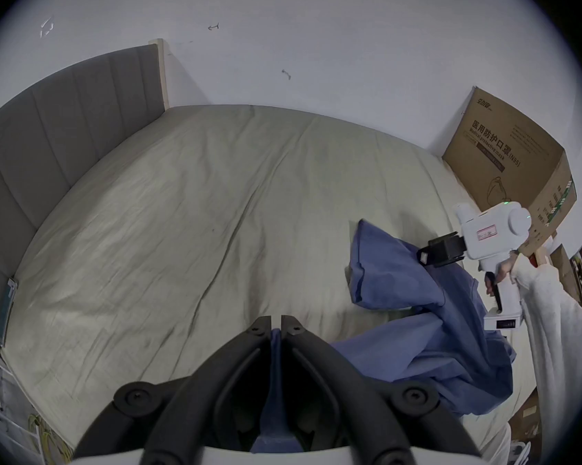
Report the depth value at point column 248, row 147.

approx. 18.7 in

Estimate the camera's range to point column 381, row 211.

approx. 15.5 in

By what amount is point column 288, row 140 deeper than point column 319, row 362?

approx. 18.5 in

